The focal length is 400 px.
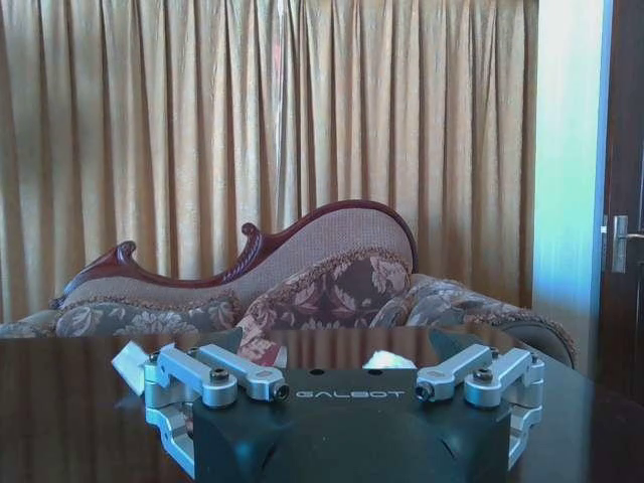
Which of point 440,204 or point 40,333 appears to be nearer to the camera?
point 40,333

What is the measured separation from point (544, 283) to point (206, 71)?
222.1cm

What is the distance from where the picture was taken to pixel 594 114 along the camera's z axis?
1702 mm

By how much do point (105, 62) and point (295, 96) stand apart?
1.096 m

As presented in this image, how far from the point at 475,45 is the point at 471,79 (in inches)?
8.65

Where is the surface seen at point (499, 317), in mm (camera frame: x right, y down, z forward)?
(505, 205, 1087)

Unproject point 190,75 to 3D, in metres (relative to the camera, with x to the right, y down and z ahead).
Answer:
(-0.734, -0.972, 2.272)

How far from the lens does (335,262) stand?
1.646m

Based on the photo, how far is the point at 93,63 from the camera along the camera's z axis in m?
2.219

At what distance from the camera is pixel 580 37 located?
1.787 m

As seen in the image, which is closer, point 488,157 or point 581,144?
point 581,144

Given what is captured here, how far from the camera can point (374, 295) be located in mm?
1608

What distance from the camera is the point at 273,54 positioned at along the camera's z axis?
7.586ft

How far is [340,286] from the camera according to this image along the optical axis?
161.8 centimetres

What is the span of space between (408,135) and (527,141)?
0.779 m

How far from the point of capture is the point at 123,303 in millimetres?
1590

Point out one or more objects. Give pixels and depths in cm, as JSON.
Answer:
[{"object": "tabletop", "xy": [61, 403], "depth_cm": 43.7}]

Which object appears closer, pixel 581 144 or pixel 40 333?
pixel 40 333
